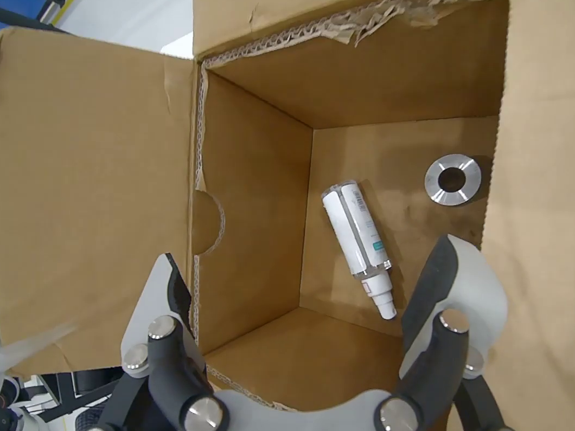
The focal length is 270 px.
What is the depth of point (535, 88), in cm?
9.2
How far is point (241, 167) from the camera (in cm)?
24.0
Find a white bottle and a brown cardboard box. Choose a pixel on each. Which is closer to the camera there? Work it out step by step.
White bottle: pixel (358, 238), depth ≈ 25.3 cm
Brown cardboard box: pixel (211, 165), depth ≈ 21.6 cm
Depths: 21.6 < 25.3
Answer: brown cardboard box
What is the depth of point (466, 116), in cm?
23.2
